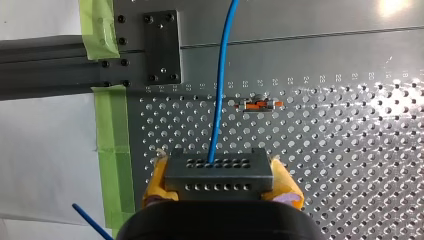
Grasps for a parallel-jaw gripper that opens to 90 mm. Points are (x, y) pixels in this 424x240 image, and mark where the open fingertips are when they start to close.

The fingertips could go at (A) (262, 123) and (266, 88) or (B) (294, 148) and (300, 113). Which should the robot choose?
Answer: A

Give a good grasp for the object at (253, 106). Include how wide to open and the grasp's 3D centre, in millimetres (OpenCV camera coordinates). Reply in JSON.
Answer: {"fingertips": [[260, 88], [261, 122]], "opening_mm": 32, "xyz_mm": [45, -22, 281]}

